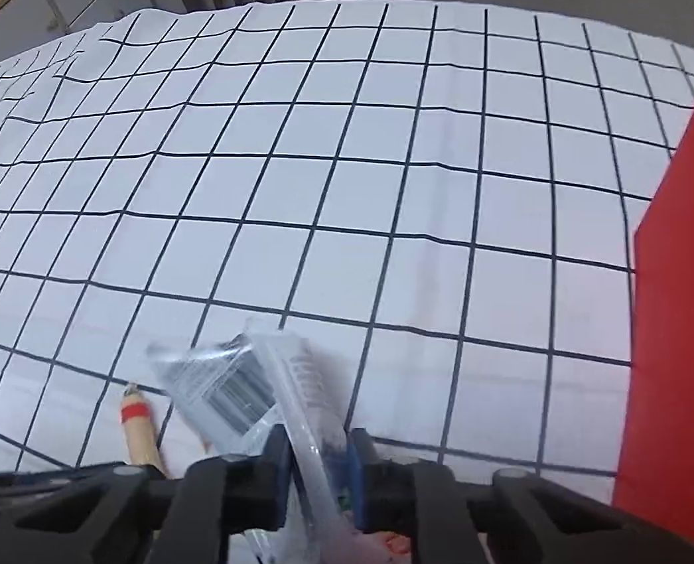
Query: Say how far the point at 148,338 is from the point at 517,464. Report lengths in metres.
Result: 0.173 metres
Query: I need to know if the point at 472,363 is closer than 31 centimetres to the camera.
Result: yep
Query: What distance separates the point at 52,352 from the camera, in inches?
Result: 8.8 inches, roughly.
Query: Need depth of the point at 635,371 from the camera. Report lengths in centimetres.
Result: About 17.6 centimetres from the camera.
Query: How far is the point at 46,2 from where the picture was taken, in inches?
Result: Around 26.8 inches.
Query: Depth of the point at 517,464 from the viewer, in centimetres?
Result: Its depth is about 17.1 centimetres.
